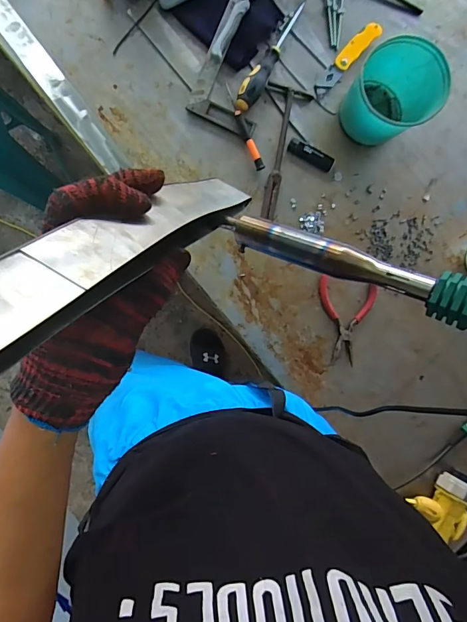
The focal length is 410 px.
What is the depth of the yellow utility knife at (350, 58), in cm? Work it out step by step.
Edges: (379, 24), (315, 95)
True size across the view ≈ 15.5 cm
Size in the image = √((379 − 315)² + (95 − 24)²) = 96 px
Depth = focal length × true size / size in the image = 410 × 15.5 / 96 = 66.2 cm
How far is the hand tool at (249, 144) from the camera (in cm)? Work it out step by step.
Edges: (236, 110), (261, 170)
True size across the view ≈ 10.3 cm
Size in the image = √((261 − 236)² + (170 − 110)²) = 65 px
Depth = focal length × true size / size in the image = 410 × 10.3 / 65 = 65.0 cm
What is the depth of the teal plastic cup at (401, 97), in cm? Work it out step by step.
Edges: (343, 96), (448, 96)
True size across the view ≈ 16.1 cm
Size in the image = 448 − 343 = 105 px
Depth = focal length × true size / size in the image = 410 × 16.1 / 105 = 62.9 cm
